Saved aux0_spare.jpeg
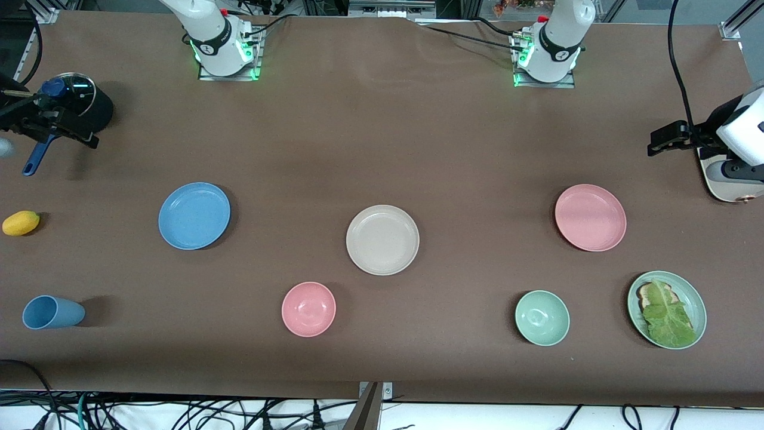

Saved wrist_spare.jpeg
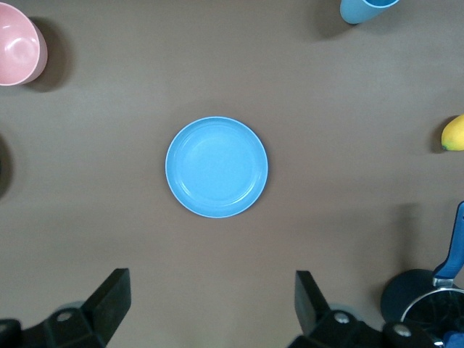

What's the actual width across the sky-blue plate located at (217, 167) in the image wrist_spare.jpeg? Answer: Around 20.3 centimeters
